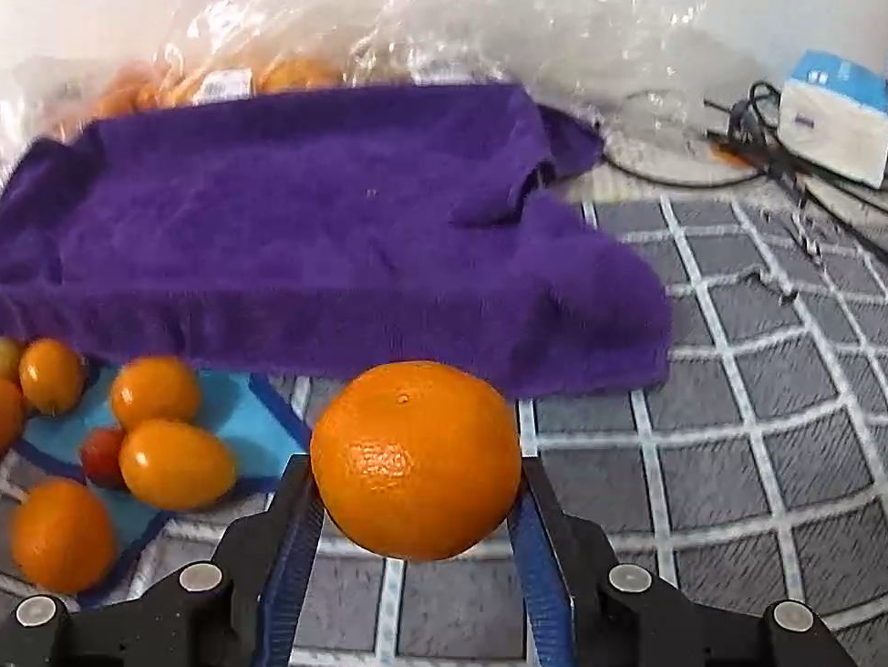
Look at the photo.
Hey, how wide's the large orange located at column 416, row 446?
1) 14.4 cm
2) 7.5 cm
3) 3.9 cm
3) 3.9 cm
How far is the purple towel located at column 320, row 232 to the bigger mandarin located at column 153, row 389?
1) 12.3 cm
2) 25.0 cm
1) 12.3 cm
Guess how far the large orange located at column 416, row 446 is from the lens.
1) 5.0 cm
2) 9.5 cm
2) 9.5 cm
